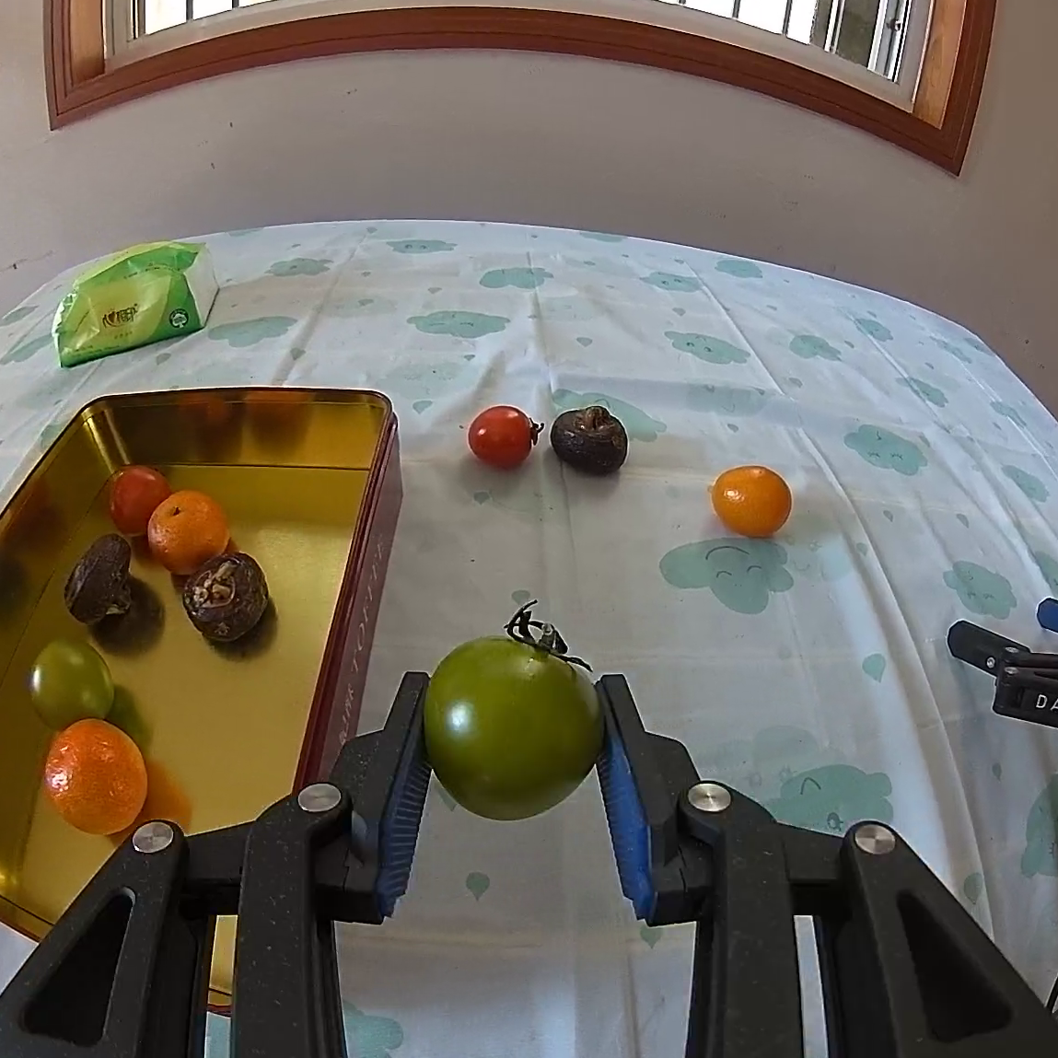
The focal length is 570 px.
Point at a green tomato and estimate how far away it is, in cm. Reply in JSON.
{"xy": [510, 730], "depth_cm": 9.5}
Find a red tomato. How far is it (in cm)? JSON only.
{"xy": [502, 435], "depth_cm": 26.9}
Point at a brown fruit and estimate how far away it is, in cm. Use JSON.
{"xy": [589, 441], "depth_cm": 27.1}
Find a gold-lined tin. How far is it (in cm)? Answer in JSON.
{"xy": [372, 509], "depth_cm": 19.8}
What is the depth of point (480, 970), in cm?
13.6
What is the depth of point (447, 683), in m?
0.103
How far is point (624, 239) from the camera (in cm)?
56.0
